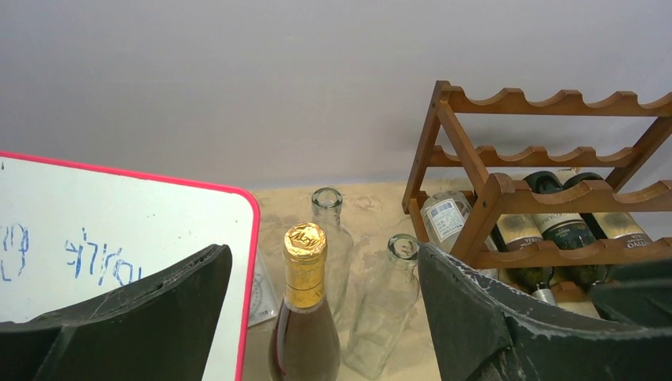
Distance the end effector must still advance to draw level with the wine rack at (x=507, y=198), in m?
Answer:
It's 0.151 m.
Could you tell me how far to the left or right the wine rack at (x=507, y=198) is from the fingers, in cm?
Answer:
It comes to 18.0 cm right.
